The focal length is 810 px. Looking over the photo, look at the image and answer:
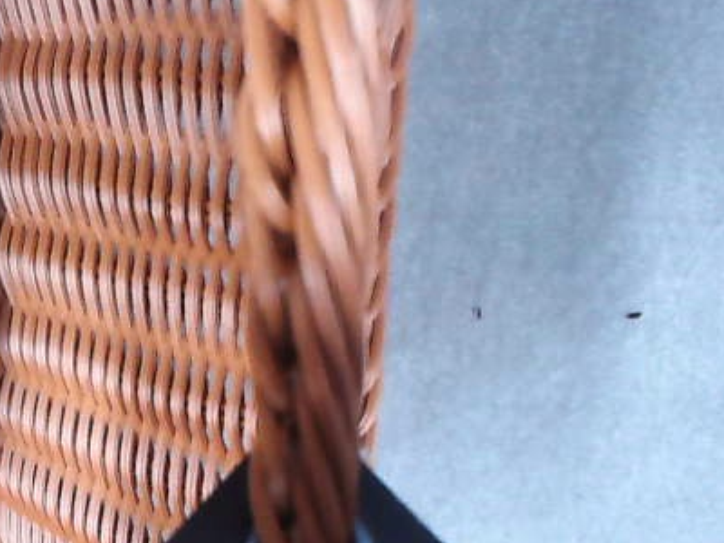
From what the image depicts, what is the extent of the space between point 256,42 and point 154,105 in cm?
9.1

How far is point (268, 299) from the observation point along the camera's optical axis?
96 millimetres

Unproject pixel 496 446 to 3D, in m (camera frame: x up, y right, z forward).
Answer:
(-0.065, 0.050, 0.302)

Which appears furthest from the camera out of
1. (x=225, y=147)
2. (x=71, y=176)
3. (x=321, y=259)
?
(x=71, y=176)

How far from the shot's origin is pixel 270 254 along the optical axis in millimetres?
96

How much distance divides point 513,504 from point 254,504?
0.725ft

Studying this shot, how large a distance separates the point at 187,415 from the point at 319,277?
0.10 m

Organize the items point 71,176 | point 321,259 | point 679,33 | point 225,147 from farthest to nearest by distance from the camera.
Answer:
point 679,33 → point 71,176 → point 225,147 → point 321,259

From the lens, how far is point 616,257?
29.4 cm

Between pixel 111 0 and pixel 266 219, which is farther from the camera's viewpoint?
pixel 111 0

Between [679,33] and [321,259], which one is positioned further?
[679,33]

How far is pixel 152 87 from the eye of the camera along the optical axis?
0.18 m

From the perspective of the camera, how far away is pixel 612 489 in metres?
0.30

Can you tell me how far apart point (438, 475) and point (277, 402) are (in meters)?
0.22

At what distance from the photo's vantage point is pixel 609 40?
289 millimetres

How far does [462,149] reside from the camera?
0.973 feet

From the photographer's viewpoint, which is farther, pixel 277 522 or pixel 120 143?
pixel 120 143

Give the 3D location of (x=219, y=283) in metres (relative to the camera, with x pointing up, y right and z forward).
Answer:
(-0.002, -0.030, 0.172)

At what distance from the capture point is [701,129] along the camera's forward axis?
0.29 metres

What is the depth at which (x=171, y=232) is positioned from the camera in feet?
0.58

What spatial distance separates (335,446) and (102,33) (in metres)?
0.12

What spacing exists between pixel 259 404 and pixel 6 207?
0.446 feet

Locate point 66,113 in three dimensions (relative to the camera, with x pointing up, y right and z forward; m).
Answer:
(0.037, -0.070, 0.191)
